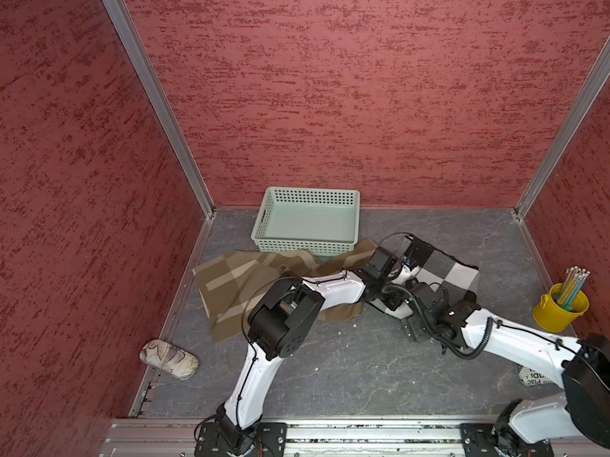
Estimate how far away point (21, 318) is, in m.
0.558
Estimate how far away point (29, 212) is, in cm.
56.8
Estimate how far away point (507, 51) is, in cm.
83.4
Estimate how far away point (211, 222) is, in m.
1.229
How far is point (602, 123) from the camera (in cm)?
88.6
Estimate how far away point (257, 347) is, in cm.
58.0
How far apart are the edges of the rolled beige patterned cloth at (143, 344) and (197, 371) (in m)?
0.169
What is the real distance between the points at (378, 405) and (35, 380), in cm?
69.0
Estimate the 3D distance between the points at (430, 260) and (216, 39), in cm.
86.3
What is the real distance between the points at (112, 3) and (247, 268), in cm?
73.3
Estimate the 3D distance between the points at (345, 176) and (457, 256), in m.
0.470
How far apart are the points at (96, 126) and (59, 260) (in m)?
0.305
